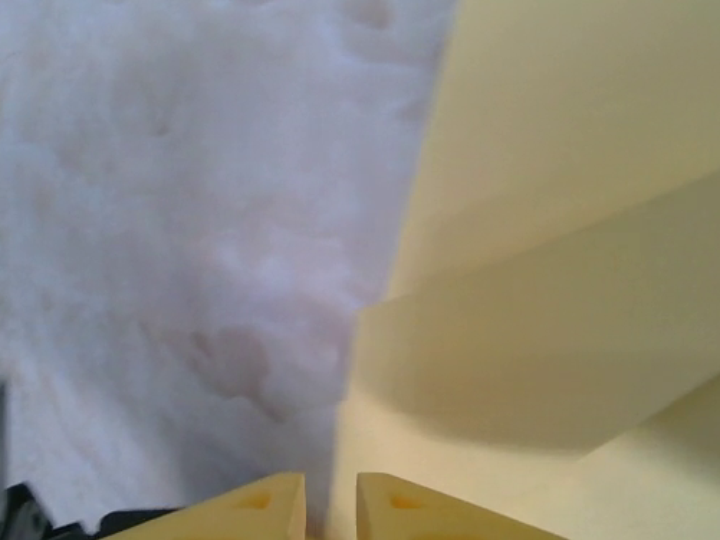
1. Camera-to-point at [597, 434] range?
Close to 0.105 metres.
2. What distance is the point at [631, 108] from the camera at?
Approximately 0.092 metres.
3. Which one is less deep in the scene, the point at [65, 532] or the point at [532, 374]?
The point at [532, 374], it seems.
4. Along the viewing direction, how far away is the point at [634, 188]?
Depth: 0.094 metres.
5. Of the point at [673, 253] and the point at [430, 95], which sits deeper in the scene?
The point at [430, 95] is the more distant one.
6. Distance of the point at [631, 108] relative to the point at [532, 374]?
About 0.051 metres.
